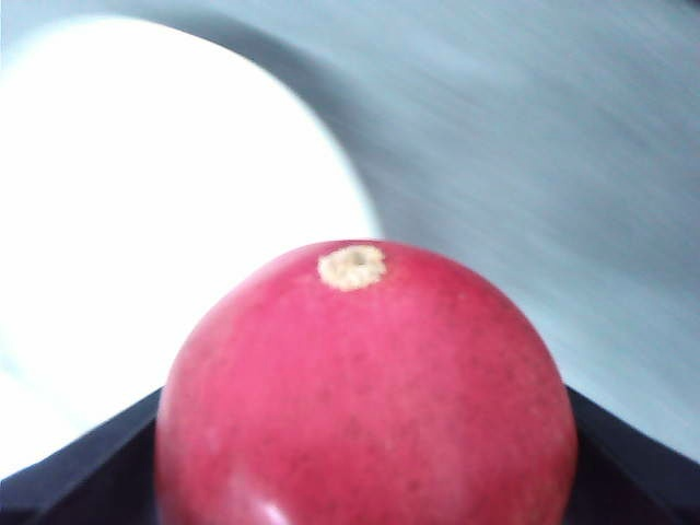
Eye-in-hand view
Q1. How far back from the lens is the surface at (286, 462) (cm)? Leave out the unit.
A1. 6.2

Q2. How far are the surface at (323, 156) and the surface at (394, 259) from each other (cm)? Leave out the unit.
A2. 11.7

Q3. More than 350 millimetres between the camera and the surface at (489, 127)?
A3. no

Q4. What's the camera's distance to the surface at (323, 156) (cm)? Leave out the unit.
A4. 18.8

